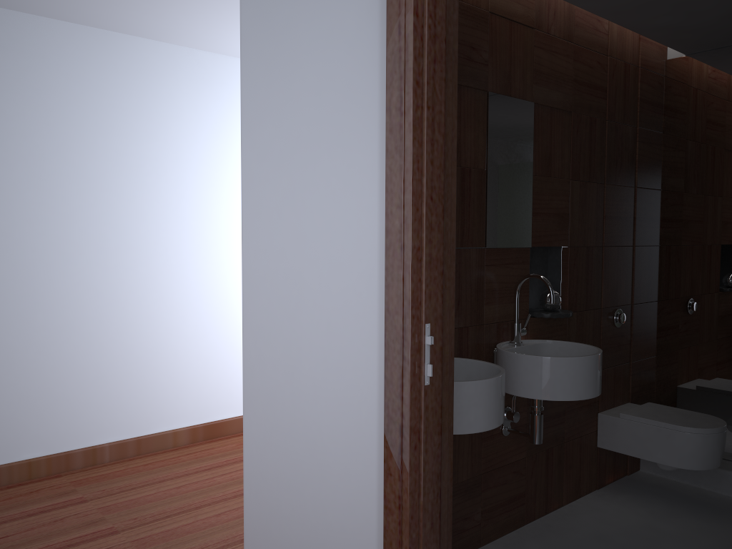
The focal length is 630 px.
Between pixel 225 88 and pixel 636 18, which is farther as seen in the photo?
pixel 225 88

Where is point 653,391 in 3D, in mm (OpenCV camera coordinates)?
(1654, 673, 3653)

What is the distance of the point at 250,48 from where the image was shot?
1930 millimetres

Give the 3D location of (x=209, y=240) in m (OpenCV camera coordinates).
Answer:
(-1.00, -0.22, 4.04)

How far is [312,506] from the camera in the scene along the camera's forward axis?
1770 millimetres

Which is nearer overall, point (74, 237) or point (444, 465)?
point (444, 465)

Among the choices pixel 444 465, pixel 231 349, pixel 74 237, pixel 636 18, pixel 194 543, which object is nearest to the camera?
pixel 444 465

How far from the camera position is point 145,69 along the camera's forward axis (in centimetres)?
373

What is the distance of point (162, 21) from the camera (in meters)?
3.42

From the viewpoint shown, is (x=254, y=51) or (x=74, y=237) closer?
(x=254, y=51)

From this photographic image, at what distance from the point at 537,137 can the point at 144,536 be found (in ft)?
8.09

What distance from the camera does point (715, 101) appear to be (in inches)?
133

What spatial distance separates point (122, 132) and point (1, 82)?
0.64m

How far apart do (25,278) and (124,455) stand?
3.84 ft

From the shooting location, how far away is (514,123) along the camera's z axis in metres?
2.70

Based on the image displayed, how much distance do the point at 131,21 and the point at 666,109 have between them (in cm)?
300

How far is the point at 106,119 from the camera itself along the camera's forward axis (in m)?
3.59

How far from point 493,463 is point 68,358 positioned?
2.37 m

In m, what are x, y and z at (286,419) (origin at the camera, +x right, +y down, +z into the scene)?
(-0.23, 0.43, 1.85)

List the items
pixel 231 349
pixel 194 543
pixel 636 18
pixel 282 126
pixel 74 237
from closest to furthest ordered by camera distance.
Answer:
pixel 282 126
pixel 194 543
pixel 636 18
pixel 74 237
pixel 231 349

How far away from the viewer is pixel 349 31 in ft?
5.16

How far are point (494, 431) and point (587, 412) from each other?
0.76m

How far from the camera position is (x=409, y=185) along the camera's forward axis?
1.37m
